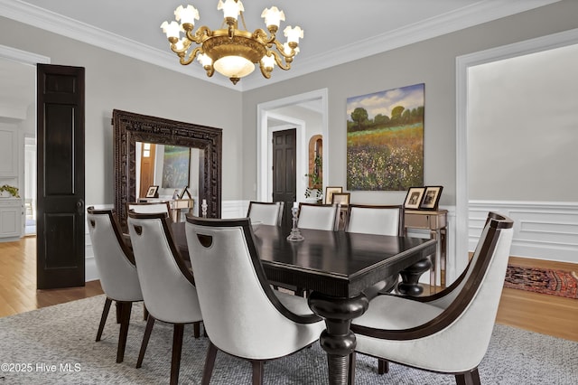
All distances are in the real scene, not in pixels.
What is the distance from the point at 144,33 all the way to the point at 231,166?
2.22 metres

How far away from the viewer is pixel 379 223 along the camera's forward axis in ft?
8.64

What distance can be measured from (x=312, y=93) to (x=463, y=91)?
192cm

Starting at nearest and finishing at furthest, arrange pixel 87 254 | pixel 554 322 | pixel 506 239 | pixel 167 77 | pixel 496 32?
pixel 506 239 < pixel 554 322 < pixel 496 32 < pixel 87 254 < pixel 167 77

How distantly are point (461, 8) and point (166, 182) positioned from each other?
3930 mm

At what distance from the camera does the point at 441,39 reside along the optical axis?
364 cm

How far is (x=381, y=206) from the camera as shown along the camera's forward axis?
268 centimetres

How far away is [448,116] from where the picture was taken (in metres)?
3.58

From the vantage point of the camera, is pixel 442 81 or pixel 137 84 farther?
pixel 137 84

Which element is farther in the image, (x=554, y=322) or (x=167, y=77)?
(x=167, y=77)

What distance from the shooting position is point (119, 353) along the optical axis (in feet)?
6.63

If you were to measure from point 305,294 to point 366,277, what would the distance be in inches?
57.1

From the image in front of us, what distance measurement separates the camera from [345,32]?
388 centimetres

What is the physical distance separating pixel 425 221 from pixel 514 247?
9.22ft

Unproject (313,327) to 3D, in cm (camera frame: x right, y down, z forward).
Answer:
(11, 60, 151)

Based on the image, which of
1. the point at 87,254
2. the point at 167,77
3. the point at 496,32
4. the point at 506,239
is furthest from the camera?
the point at 167,77

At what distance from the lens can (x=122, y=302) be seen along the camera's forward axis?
2.10 m

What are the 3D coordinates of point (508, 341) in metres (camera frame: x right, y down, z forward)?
(1.48, 1.01, 2.31)

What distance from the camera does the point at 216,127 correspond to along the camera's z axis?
521 cm

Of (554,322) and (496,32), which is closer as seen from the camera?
(554,322)

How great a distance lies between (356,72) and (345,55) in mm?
270

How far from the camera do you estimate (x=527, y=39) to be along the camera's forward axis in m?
3.12

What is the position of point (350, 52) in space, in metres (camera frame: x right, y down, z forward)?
(0.77, -1.75, 4.27)
